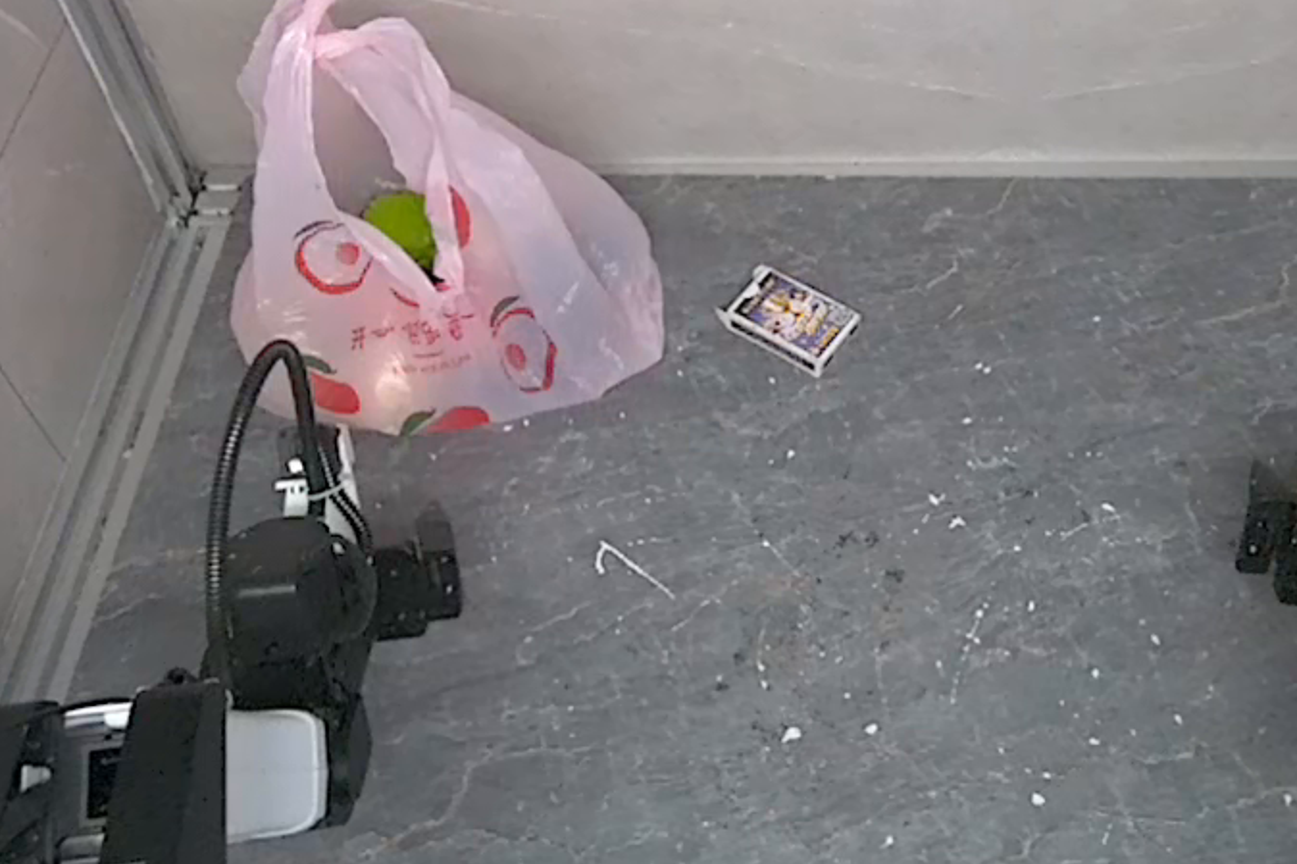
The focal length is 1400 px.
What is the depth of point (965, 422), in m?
1.068
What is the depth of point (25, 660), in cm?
99.1
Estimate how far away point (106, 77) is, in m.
1.149
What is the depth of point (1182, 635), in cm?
96.1
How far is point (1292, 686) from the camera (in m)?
0.933
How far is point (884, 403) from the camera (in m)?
1.080
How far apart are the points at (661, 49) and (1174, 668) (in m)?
0.628
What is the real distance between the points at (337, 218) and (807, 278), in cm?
38.6
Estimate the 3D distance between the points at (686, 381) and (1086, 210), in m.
0.383
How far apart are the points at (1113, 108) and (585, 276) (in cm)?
48.8
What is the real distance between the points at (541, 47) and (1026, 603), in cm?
59.1
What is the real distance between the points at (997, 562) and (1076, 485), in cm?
9.1
